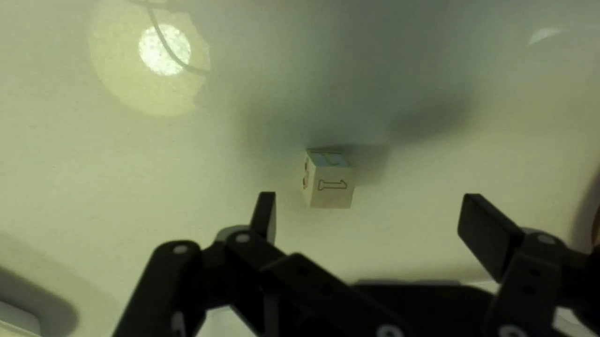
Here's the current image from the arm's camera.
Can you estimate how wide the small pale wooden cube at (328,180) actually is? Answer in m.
~0.034m
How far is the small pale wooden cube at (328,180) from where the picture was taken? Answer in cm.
~21.6cm
